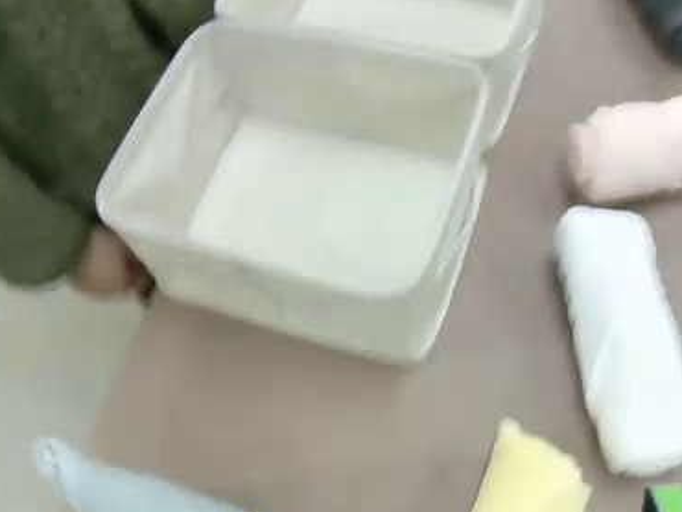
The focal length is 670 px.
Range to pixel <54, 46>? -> 53.1 cm
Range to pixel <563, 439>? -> 53.2 cm
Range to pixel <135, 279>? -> 67.8 cm
